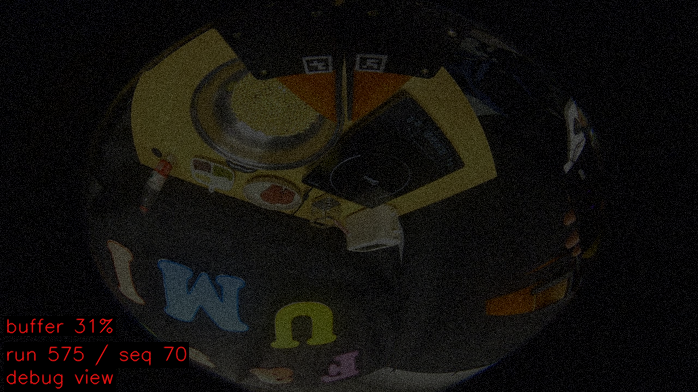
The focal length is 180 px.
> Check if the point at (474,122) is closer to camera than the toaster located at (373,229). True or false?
true
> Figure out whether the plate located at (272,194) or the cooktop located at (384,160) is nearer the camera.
It's the cooktop.
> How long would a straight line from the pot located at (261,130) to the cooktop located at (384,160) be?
Just about 10.0 inches.
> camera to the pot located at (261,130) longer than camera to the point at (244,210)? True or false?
false
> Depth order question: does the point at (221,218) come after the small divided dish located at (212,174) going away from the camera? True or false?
true
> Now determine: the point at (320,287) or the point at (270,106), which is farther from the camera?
the point at (320,287)
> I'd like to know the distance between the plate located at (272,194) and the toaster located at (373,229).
Somewhere around 14.3 inches.
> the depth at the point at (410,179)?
About 15.8 inches.
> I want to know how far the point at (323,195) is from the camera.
Looks like 22.6 inches.
